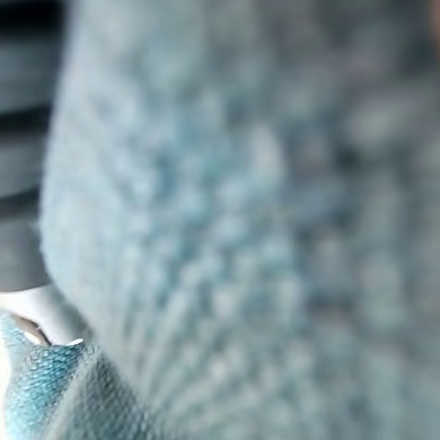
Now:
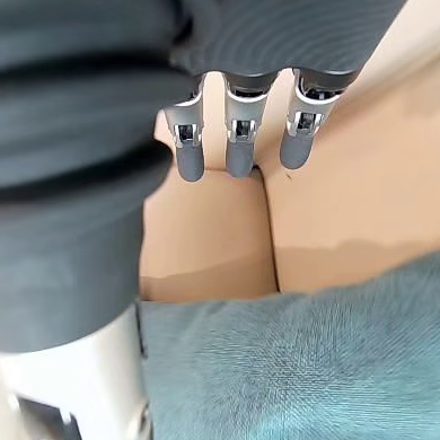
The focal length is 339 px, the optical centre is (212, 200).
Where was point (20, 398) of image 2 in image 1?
on the gripper
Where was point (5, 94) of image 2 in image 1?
moved
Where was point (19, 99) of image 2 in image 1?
moved
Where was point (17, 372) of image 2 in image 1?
on the gripper
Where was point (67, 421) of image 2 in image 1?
moved
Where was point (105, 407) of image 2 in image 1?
moved
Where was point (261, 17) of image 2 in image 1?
moved
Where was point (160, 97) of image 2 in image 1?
on the gripper
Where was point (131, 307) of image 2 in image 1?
on the gripper
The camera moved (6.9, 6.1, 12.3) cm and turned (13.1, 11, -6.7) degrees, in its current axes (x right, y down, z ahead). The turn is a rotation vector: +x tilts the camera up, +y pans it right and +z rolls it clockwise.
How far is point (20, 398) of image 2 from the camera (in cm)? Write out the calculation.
Same point in image 1: it moves with the camera, so can't triangulate
Estimated depth ≈ 6.8 cm
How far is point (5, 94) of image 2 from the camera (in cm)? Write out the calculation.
Same point in image 1: it moved, so can't triangulate
Estimated depth ≈ 4.3 cm
